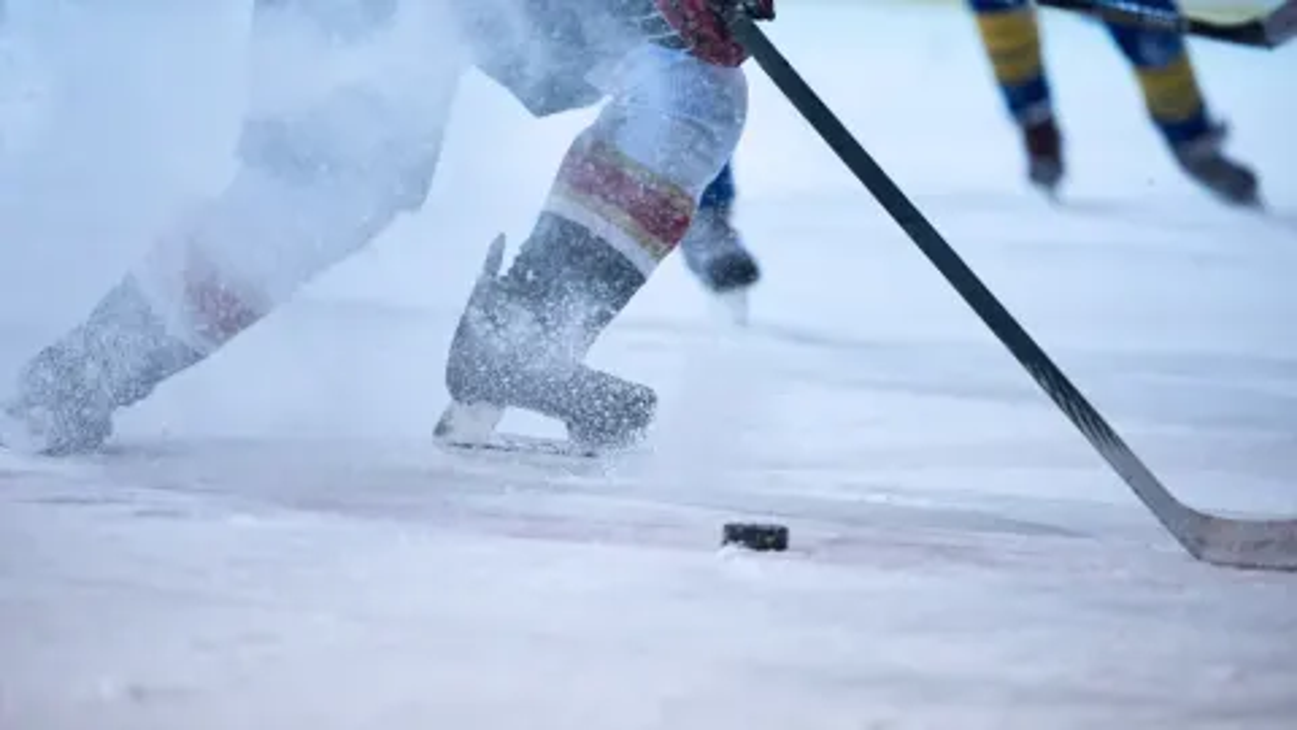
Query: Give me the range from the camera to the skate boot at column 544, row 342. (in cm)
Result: approximately 421.3 cm
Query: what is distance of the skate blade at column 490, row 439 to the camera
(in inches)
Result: approximately 168.0 in
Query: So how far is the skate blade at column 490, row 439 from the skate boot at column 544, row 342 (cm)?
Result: approximately 15.2 cm
